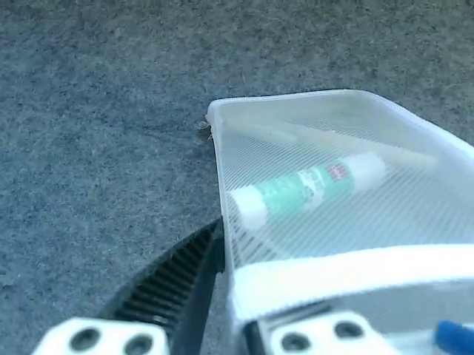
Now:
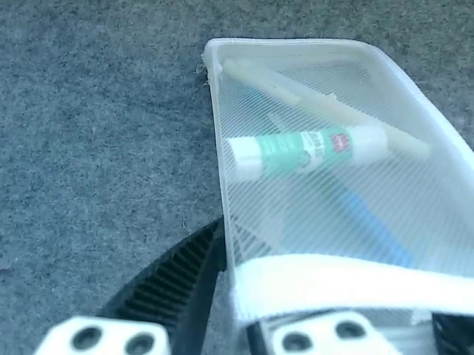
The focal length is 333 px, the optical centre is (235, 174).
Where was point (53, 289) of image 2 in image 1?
[54, 303]
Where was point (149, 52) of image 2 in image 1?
[144, 80]
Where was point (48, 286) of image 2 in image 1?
[49, 300]
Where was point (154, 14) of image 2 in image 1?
[148, 46]
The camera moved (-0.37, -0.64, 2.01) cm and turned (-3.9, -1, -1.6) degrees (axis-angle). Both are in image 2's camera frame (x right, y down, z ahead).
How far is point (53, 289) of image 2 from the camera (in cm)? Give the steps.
Same point in image 1: (54, 303)
Lens distortion: small
Corrected for the turn = (54, 303) rotated by (3.9, 1, 1.6) degrees = (62, 272)
Parallax in y = 272 − 289 = -17 px
Pixels from centre = 272 − 174 = 98 px
Depth = (focal length × move down − pixels from centre × move ahead) / parallax = (333 × (-0.64) − 98 × 2.01) / (-17) = (-213.12 − 196.98) / (-17) = -410.1 / (-17) = 24.1 cm
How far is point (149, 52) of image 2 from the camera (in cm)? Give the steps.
Same point in image 1: (144, 80)
Lens distortion: small
Corrected for the turn = (144, 80) rotated by (3.9, 1, 1.6) degrees = (151, 53)
Parallax in x = 151 − 149 = 2 px, too small to triangulate
Estimated depth ≈ 26.0 cm
